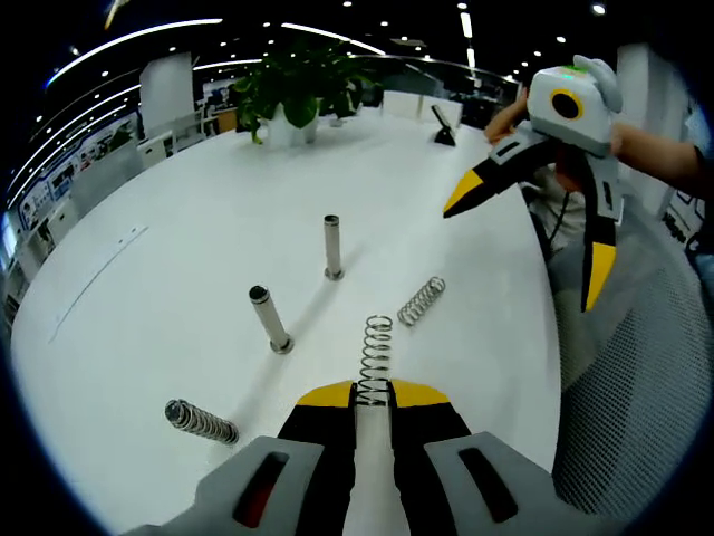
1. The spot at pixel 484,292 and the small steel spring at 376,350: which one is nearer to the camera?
small steel spring at 376,350
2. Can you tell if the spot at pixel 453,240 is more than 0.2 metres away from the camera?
yep
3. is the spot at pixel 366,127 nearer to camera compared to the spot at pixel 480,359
nope
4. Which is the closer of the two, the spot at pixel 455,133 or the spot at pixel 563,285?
spot at pixel 563,285
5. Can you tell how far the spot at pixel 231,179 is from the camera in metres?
0.386
